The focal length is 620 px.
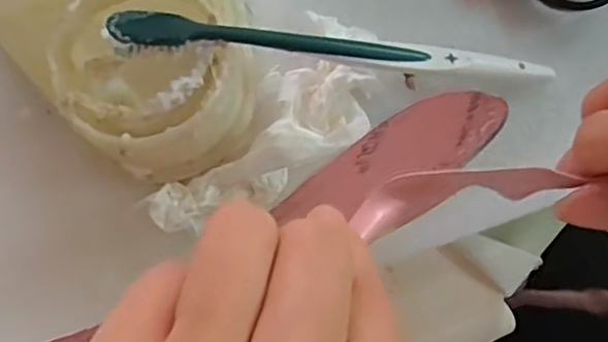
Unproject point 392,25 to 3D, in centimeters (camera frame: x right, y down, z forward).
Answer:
(4.2, -6.9, 28.6)

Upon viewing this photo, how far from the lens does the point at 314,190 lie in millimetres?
217

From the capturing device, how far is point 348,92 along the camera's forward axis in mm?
276

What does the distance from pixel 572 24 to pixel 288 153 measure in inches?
5.96

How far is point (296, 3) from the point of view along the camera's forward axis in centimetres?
29.1

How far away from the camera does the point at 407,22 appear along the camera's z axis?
28.8cm

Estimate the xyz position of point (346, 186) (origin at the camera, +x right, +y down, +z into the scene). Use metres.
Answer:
(0.015, 0.005, 0.210)

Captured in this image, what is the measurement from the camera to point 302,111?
275 mm

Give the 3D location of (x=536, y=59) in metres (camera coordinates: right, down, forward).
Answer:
(0.108, -0.052, 0.280)

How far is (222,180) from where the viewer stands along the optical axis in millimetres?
268

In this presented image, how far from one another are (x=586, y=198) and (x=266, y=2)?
18.4 cm

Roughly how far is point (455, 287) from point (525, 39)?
11.9 cm

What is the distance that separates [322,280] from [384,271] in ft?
0.468

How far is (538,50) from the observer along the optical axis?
28.2cm

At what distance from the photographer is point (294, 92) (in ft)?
0.885

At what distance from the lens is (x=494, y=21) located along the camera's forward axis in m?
0.287
